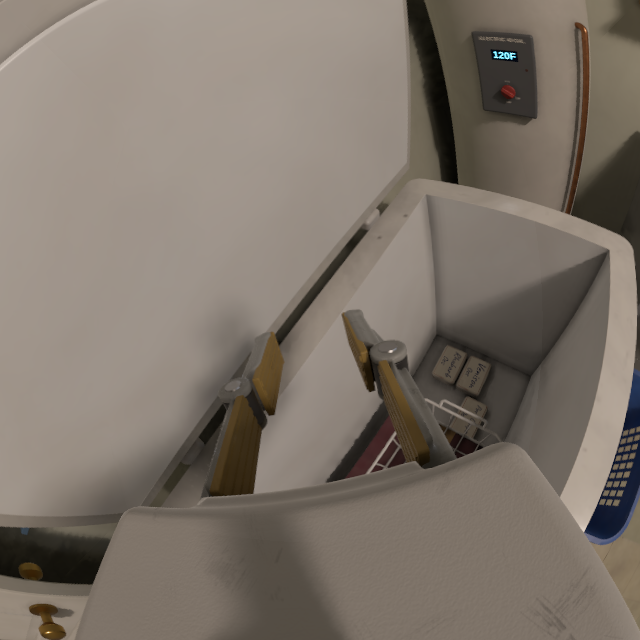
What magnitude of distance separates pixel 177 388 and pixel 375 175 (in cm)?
41.2

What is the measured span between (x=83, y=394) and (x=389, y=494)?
24.6 centimetres

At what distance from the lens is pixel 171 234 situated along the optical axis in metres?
0.19

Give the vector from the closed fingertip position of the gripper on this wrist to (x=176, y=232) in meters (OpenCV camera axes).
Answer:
(-0.106, -0.086, 0.020)

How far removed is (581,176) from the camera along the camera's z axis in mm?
797

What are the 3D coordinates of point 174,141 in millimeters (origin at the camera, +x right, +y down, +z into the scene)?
(-99, -122, 149)

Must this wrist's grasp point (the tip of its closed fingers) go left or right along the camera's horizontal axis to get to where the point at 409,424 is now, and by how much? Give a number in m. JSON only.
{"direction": "right", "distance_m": 0.032}

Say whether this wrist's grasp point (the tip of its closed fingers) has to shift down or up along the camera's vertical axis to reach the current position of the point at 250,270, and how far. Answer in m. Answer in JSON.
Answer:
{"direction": "up", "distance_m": 0.071}

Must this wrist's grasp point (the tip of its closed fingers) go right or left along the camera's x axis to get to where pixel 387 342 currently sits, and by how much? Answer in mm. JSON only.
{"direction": "right", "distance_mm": 36}

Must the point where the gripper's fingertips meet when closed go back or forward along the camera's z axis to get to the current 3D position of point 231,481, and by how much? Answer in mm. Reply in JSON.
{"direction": "back", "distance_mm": 91}

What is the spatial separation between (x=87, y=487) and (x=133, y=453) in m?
0.07

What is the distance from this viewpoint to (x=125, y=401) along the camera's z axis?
215 millimetres

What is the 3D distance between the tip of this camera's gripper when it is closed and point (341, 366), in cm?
35.2

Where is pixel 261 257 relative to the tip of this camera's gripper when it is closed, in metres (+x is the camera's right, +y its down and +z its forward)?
(-0.058, -0.085, 0.121)

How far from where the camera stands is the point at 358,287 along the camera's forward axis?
461mm

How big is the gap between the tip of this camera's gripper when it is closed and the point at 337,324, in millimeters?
282

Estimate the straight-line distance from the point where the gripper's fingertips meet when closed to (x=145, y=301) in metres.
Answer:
0.14

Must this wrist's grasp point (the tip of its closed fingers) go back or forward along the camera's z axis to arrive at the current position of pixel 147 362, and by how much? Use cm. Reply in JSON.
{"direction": "forward", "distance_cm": 5.2}

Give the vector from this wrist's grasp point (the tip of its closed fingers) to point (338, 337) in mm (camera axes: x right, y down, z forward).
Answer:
(35, 10, 297)

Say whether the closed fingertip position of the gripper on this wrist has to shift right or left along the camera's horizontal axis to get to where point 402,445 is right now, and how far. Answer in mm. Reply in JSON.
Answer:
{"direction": "right", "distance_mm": 35}
